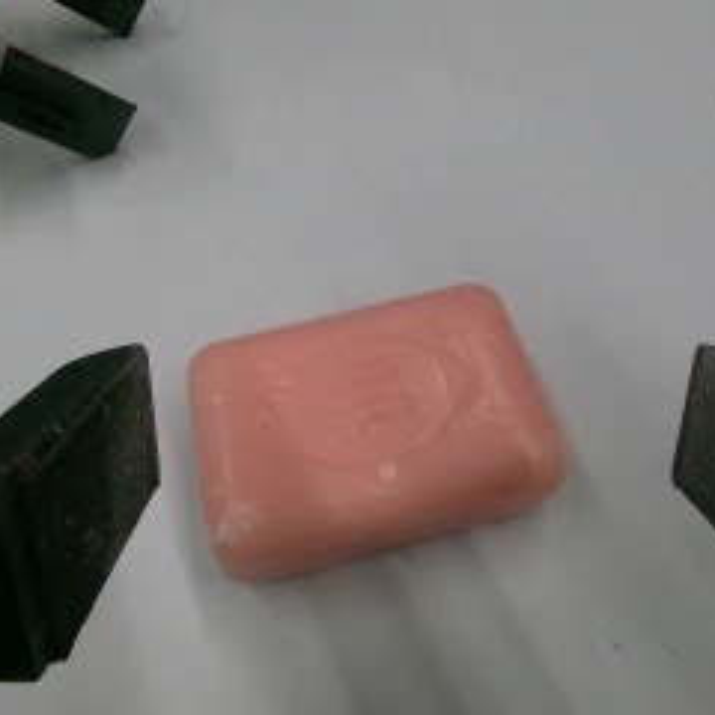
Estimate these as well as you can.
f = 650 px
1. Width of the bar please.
About 5.3 centimeters, judging by the image.
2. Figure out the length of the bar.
I'd put the bar at 7.6 centimeters.
